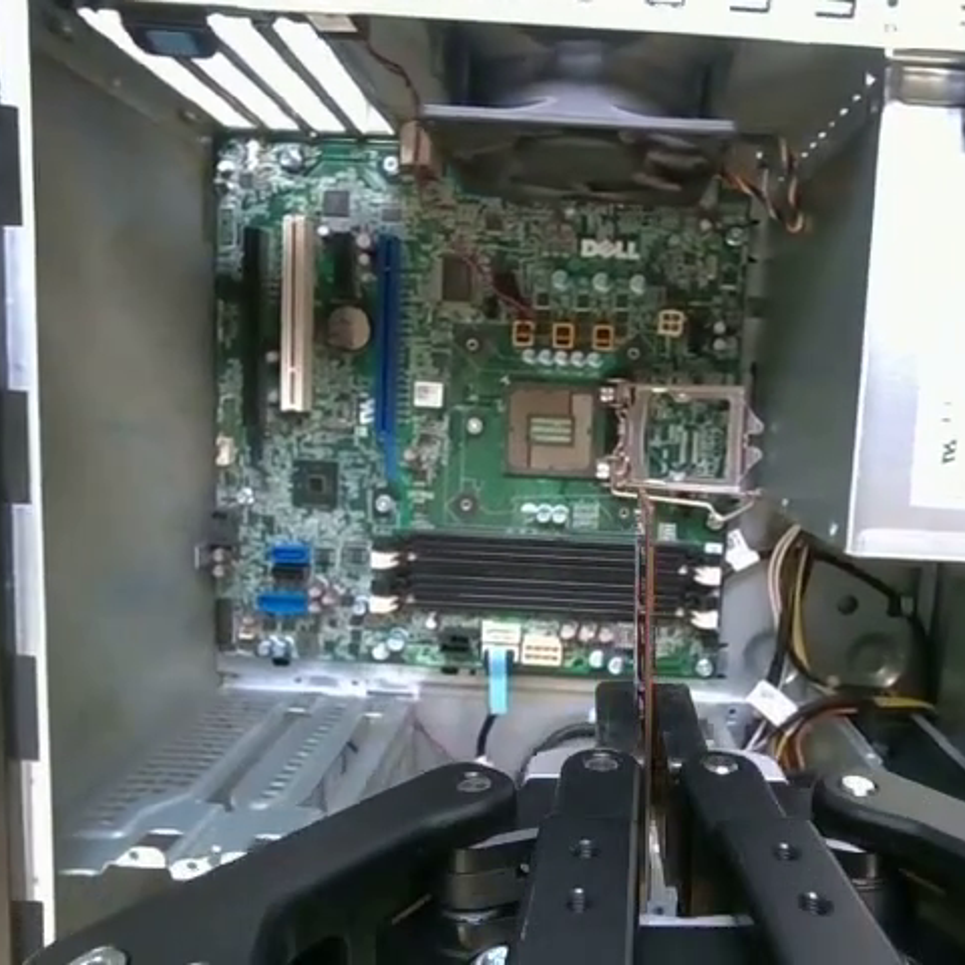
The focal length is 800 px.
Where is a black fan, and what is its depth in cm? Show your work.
Position in the image: (555, 115)
Endpoints: (425, 106), (734, 126)
Size in the image = √((734 - 425)² + (126 - 106)²) = 310 px
Physical size ≈ 8.6 cm
Depth = focal length · physical size / size in the image = 800 · 8.6 / 310 = 22.2 cm
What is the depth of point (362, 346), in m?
0.367
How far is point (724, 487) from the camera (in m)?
0.349
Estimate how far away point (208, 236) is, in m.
0.358
